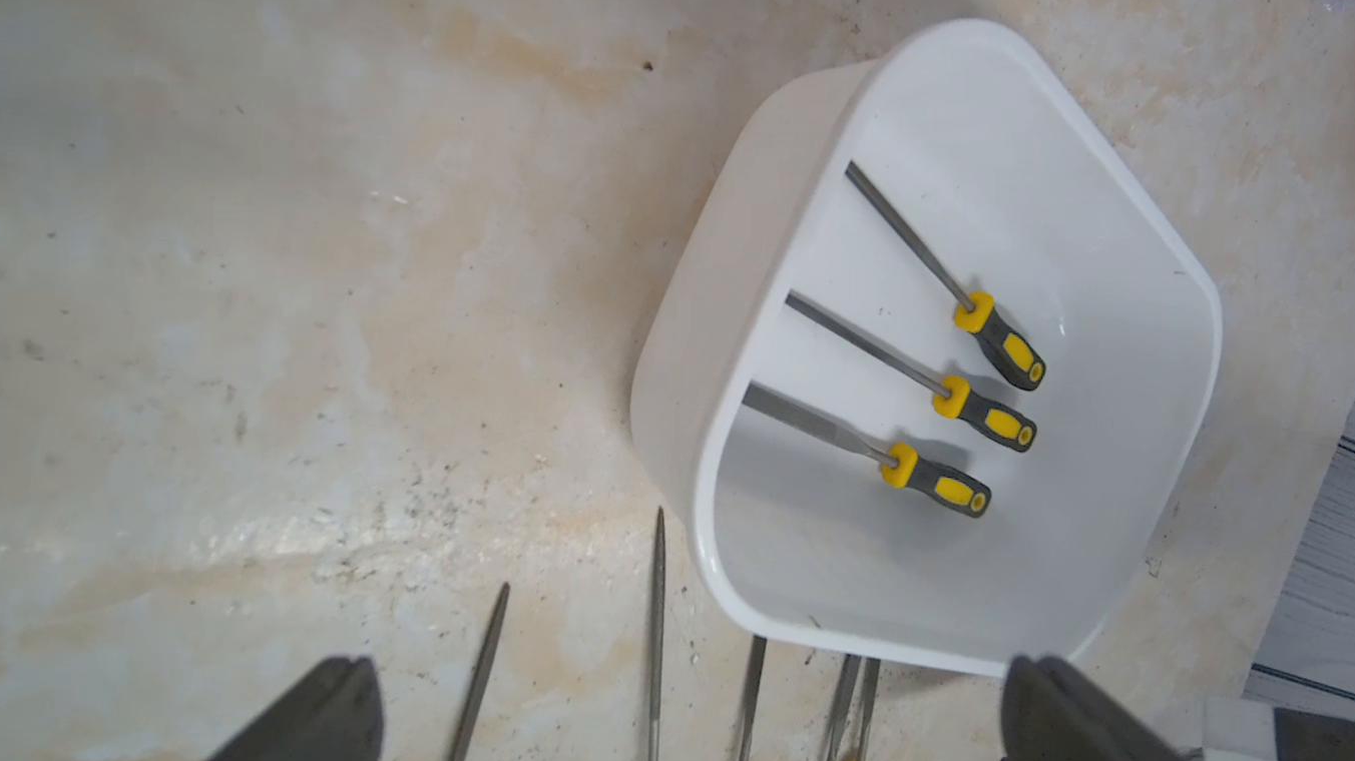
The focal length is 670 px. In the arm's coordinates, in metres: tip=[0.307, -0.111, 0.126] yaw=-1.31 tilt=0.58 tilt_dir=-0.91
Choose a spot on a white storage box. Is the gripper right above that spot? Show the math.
White storage box: pixel (1012, 588)
Spot straight below the gripper: (457, 387)
Error right in the image ≈ 0.220 m
Error up in the image ≈ -0.121 m
Image right, in the arm's axes = (cos(yaw), sin(yaw)) = (cos(-1.31), sin(-1.31)) = (0.258, -0.966)
Image up, in the arm's axes = (-sin(yaw), cos(yaw)) = (0.966, 0.258)
Move = error right × image right + error up × image up = 0.220 × (0.258, -0.966) + (-0.121) × (0.966, 0.258) = (-0.060, -0.244) m
Target = tip + move = (0.307, -0.111) + (-0.060, -0.244) = (0.247, -0.355) m
Distance to move = √((-0.060)² + (-0.244)²) = 0.251 m
Lined up (within 0.02 m)? 0.251 ≥ 0.02, so no
